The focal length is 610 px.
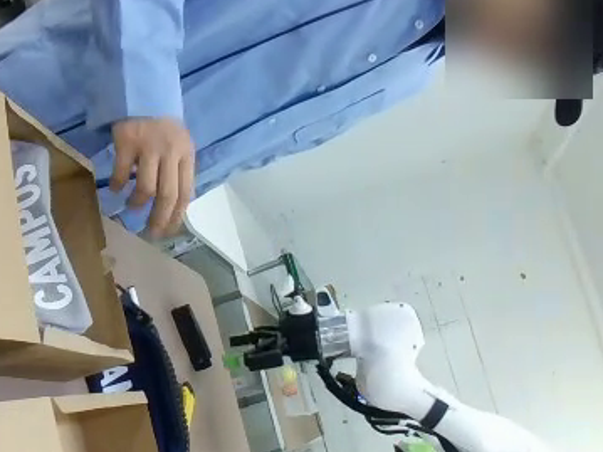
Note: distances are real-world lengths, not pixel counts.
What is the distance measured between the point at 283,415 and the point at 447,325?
65.77 inches

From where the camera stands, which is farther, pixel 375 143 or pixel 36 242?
pixel 375 143

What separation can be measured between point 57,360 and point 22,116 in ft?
0.76

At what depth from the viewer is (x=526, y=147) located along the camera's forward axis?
3.84 m

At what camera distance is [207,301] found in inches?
50.19

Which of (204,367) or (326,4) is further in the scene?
(204,367)

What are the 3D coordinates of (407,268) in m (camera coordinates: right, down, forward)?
(0.648, 0.246, 3.681)

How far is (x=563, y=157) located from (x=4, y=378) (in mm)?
3599

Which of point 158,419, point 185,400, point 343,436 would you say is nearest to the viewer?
point 158,419

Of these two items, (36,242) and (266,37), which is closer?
(36,242)

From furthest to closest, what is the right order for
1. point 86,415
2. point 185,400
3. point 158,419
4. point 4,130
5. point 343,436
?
point 343,436
point 185,400
point 158,419
point 86,415
point 4,130

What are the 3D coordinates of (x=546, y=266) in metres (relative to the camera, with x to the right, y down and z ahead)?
(1.524, 0.214, 3.575)

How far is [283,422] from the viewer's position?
7.021 feet

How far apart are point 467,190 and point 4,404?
144.38 inches

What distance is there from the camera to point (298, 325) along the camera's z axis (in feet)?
3.31

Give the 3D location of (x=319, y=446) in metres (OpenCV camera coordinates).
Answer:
(0.100, 0.991, 2.642)

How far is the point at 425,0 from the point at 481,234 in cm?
309.8

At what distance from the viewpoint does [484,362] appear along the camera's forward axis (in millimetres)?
3441

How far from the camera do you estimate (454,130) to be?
11.517ft

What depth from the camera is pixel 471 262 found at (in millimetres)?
3642

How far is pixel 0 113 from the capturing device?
1.566 feet

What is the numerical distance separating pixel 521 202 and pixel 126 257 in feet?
10.78

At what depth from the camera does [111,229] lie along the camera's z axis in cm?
88.6
